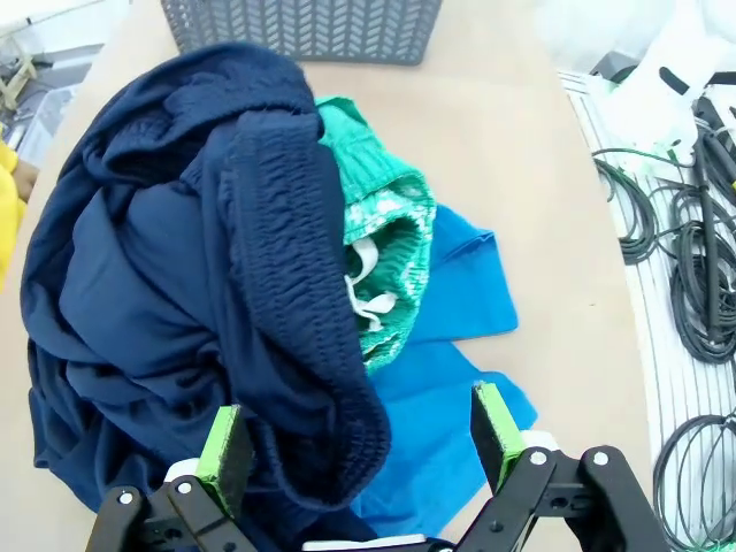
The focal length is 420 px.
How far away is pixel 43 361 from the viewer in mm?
178

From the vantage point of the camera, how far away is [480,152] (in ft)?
1.250

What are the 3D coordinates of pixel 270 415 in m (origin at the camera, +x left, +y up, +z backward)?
(0.038, -0.054, -0.156)

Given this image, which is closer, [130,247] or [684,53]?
[130,247]

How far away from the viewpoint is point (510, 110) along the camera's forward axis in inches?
16.11

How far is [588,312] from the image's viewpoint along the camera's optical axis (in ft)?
1.080

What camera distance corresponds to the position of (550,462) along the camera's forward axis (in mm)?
89

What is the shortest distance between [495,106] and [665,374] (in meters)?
0.426

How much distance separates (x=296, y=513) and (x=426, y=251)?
17.5 centimetres

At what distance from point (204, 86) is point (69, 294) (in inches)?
4.99

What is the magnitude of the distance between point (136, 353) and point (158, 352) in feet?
0.033

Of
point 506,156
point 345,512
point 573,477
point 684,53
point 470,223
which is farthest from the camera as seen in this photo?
point 684,53

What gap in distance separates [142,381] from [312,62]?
0.379 m

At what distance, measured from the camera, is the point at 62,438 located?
0.540 feet

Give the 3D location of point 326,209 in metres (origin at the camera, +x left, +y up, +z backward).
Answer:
(0.017, 0.028, -0.166)

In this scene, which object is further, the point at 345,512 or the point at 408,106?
the point at 408,106

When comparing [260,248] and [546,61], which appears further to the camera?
[546,61]

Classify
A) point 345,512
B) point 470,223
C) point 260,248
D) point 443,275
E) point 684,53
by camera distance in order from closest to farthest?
point 260,248 → point 345,512 → point 443,275 → point 470,223 → point 684,53

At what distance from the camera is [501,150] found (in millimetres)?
386

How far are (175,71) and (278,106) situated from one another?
71 mm

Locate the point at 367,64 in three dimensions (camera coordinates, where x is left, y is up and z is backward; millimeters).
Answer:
(0, 234, -414)

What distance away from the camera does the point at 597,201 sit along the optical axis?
0.377 m

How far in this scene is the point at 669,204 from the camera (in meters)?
0.583
